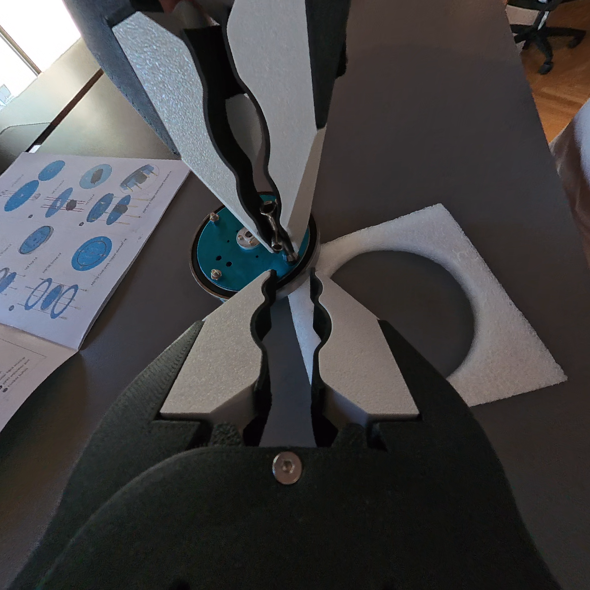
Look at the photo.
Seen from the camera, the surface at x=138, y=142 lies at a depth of 30.4 centimetres.
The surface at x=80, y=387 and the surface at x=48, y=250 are 15.8 centimetres apart.
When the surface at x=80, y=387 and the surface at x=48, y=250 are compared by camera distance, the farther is the surface at x=48, y=250.
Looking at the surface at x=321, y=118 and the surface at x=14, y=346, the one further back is the surface at x=14, y=346.
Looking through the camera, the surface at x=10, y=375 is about 17.7 centimetres away.
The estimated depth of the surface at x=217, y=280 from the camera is 16.1 centimetres.
